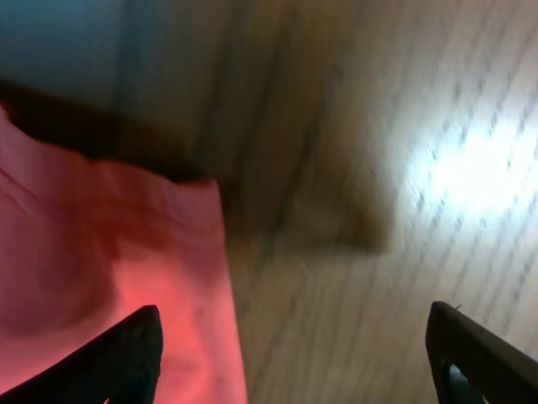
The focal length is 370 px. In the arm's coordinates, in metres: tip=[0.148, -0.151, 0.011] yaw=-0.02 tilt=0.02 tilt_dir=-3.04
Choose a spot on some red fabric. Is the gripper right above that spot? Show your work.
Red fabric: at (76, 240)
Going straight down, the gripper lands at: (293, 272)
Offset right in the picture: about -0.063 m
Offset up in the picture: about 0.016 m
Picture right, in the arm's axes = (cos(yaw), sin(yaw)) = (cos(-0.02), sin(-0.02)) = (1.000, -0.020)
Picture up, in the arm's axes = (-sin(yaw), cos(yaw)) = (0.020, 1.000)
Move = offset right * picture right + offset up * picture up = -0.063 * (1.000, -0.020) + 0.016 * (0.020, 1.000) = (-0.063, 0.017) m
Target = tip + move = (0.148, -0.151) + (-0.063, 0.017) = (0.085, -0.134) m
Length of the move = sqrt((-0.063)^2 + 0.017^2) = 0.065 m
Lined up (within 0.02 m)? 0.065 >= 0.02, so no
